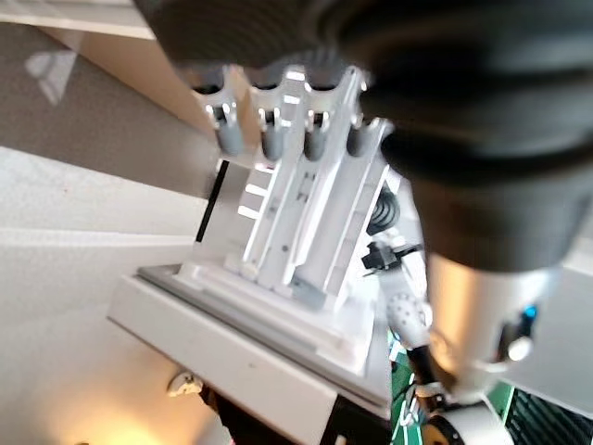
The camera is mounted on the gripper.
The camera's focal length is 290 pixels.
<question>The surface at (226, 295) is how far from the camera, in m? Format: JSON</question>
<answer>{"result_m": 0.306}</answer>
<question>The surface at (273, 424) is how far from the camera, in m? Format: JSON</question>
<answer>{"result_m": 0.230}</answer>
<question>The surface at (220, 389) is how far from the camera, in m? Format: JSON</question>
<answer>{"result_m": 0.249}</answer>
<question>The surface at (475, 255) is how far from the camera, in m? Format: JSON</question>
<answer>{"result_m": 0.069}</answer>
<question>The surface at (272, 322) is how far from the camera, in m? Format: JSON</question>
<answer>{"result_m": 0.283}</answer>
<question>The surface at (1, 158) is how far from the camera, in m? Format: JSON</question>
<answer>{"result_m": 0.502}</answer>
